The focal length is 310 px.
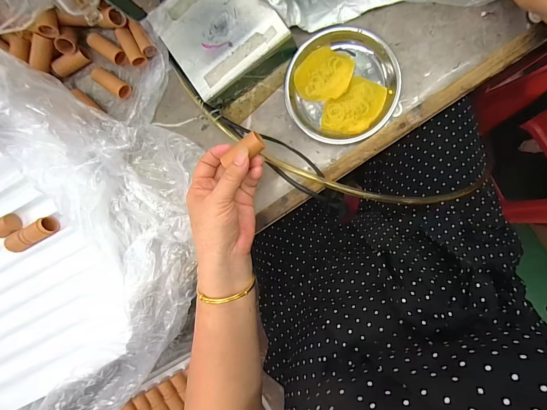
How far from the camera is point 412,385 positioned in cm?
18.0

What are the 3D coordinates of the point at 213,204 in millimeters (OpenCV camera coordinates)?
(-55, 0, 297)

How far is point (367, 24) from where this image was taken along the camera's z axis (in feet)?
1.185

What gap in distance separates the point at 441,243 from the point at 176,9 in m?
0.418

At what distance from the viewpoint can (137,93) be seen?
42.4 cm

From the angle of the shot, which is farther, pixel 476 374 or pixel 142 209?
pixel 142 209

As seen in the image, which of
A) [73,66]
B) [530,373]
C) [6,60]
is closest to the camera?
[530,373]

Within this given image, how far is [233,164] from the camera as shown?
0.305 metres

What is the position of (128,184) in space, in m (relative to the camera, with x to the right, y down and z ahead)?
(-0.180, -0.025, 0.405)

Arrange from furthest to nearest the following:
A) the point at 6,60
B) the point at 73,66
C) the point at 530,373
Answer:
the point at 73,66 > the point at 6,60 > the point at 530,373

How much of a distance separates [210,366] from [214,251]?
0.394 feet

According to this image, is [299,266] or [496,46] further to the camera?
[299,266]

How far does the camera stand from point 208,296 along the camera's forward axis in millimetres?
309

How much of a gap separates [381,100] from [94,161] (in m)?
0.338

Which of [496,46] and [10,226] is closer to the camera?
[496,46]

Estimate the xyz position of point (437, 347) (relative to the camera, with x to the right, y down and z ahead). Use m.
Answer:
(0.116, 0.100, 0.209)

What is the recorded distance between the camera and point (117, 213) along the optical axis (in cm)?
40.1

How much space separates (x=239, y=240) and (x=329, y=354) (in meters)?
0.144

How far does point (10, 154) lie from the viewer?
366mm

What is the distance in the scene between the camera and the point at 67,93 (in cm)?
37.4

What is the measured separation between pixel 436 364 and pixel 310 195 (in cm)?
21.6

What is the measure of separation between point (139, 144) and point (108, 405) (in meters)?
0.315

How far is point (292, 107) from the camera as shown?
37.5 cm
